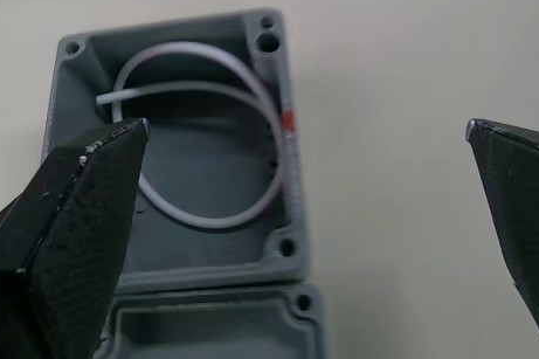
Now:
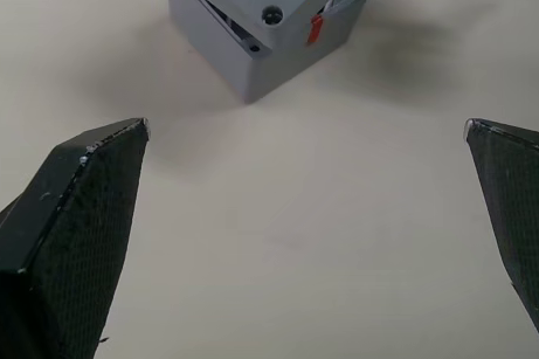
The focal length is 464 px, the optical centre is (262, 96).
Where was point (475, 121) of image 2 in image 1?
on the gripper
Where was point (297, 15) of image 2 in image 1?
moved
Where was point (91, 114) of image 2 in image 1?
hidden
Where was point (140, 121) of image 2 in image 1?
on the gripper
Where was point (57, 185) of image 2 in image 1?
on the gripper
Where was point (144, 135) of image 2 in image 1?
on the gripper
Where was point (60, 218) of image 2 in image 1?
on the gripper
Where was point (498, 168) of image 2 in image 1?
on the gripper
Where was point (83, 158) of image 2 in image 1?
on the gripper
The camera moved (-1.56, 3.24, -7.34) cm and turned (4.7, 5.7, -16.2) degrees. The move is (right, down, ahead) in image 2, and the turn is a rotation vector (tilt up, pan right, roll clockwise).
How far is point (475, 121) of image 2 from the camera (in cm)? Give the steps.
In image 1: it moves with the camera, so can't triangulate
Depth ~ 10.3 cm
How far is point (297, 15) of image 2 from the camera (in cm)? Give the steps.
In image 1: it moved, so can't triangulate
Depth ~ 16.9 cm
